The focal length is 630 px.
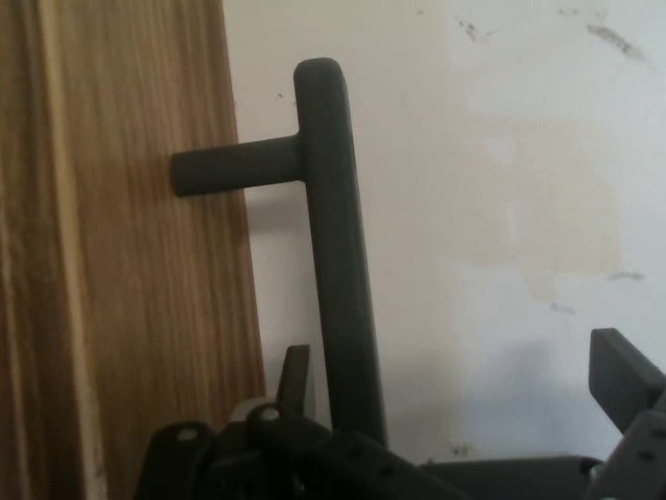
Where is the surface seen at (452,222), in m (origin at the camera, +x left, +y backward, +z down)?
(-0.047, -0.248, -0.011)

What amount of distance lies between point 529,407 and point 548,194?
3.23 inches

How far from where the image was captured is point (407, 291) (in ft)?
0.82

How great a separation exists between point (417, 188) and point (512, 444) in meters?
0.10

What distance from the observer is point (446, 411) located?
0.813 feet

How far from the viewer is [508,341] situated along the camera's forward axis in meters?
0.24

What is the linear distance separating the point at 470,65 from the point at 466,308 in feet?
0.31

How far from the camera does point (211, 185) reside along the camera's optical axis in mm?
201

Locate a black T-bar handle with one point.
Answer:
(338, 249)

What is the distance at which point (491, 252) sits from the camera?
0.24 meters

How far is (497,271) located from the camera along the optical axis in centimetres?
24.4

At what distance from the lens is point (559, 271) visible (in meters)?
0.24

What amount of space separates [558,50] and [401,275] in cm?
10.5

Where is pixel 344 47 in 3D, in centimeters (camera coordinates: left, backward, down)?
(-0.5, -25.8, -8.2)

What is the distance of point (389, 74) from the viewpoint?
254mm
